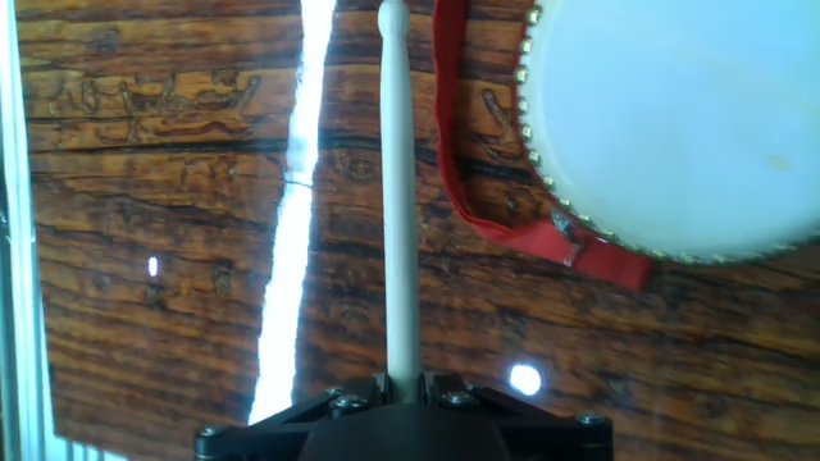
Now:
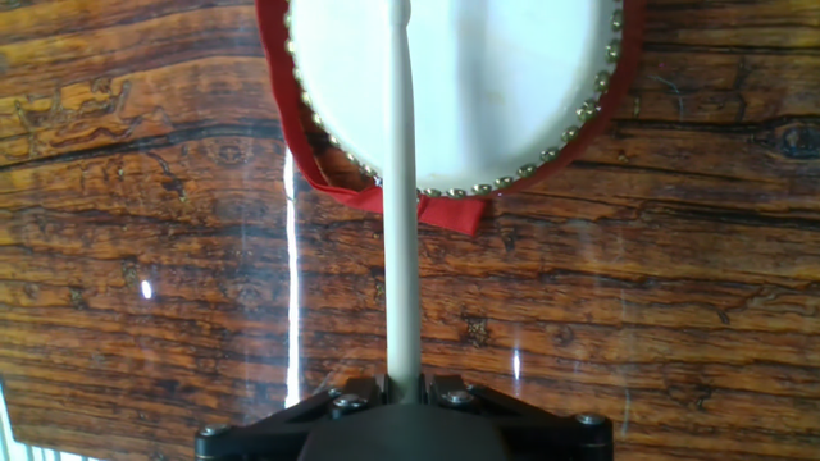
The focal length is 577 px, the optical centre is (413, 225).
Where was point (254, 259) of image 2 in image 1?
[367, 282]
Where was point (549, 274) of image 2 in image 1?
[710, 342]
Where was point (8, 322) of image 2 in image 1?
[69, 312]
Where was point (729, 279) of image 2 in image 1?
out of view
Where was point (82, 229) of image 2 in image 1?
[174, 226]
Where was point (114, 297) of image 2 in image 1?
[198, 301]
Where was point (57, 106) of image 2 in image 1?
[168, 93]
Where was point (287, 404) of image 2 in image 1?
hidden
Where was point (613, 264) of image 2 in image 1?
[786, 339]
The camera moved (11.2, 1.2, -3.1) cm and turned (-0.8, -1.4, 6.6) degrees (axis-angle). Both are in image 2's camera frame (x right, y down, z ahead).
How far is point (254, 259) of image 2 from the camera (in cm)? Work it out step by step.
Same point in image 1: (367, 282)
Lens distortion: small
Without the rotation = (367, 282) rotated by (0.8, 1.4, -6.6) degrees = (388, 278)
Shift in x = 388 - 254 = 134 px
Pixels from centre = 388 - 413 = -25 px
Depth = (focal length · move right - pixels from centre · move ahead) / shift = (577 · 11.2 - (-25) · (-3.1)) / 134 = (6462.4 - 77.5) / 134 = 6384.9 / 134 = 47.6 cm
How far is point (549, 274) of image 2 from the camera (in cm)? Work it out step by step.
Same point in image 1: (710, 342)
Lens distortion: small
Without the rotation = (710, 342) rotated by (0.8, 1.4, -6.6) degrees = (739, 299)
Shift in x = 739 - 549 = 190 px
Pixels from centre = 739 - 413 = 326 px
Depth = (focal length · move right - pixels from centre · move ahead) / shift = (577 · 11.2 - 326 · (-3.1)) / 190 = (6462.4 - (-1010.6)) / 190 = 7473 / 190 = 39.3 cm
